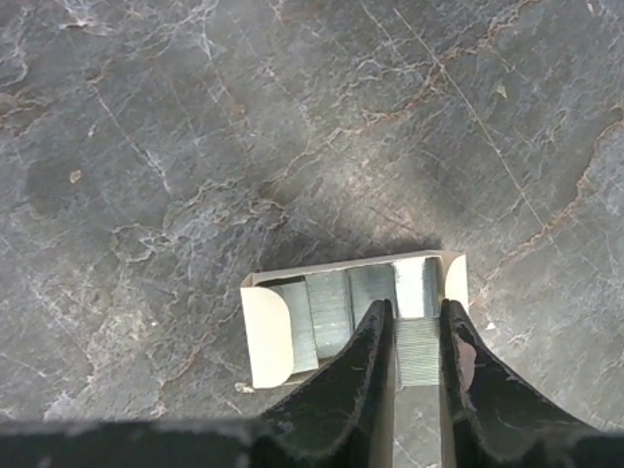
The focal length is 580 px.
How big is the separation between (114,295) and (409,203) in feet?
0.282

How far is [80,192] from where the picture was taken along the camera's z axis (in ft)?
0.539

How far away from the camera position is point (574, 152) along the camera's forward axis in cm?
17.8

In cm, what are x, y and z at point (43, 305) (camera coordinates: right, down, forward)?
(-6.9, 1.9, 16.8)

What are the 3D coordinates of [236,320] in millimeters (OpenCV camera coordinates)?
(-21, 25, 175)

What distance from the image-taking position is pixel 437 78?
169 millimetres

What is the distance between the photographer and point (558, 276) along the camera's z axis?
0.608 feet

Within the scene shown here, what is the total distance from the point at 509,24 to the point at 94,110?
118mm

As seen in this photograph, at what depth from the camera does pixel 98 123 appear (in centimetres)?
16.1

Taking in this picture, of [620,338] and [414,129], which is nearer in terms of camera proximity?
[414,129]

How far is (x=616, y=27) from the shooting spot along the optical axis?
172 millimetres

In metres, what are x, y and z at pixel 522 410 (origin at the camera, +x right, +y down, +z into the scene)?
(0.029, 0.024, 0.075)

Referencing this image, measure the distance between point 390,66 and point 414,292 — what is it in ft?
0.214

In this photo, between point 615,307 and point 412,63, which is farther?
point 615,307

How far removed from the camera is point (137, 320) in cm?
17.2

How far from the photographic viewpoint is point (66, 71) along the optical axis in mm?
159

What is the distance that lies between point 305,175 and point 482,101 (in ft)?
0.190

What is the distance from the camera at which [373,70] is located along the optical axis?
166 millimetres

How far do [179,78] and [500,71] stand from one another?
9.2cm

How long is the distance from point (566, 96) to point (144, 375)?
15.2cm

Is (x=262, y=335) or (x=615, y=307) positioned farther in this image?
(x=615, y=307)
